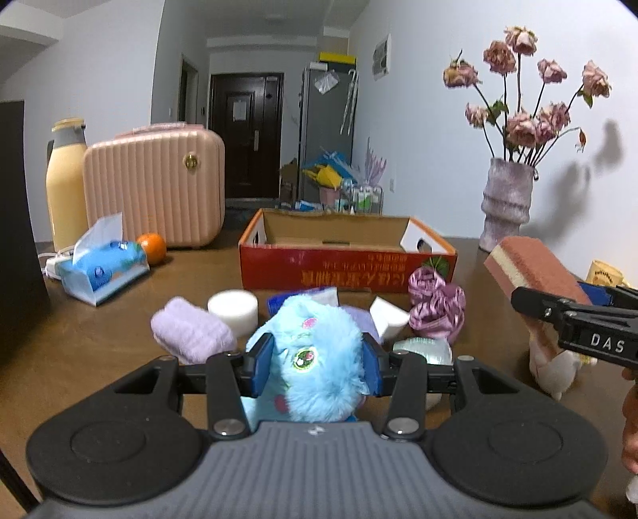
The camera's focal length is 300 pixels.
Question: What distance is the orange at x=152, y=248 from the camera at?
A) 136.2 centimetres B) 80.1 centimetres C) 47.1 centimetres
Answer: C)

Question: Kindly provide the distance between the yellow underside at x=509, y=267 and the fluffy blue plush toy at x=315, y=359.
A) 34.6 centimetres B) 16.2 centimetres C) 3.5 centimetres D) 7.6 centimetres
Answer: B)

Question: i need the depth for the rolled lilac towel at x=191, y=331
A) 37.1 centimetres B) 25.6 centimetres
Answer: B)

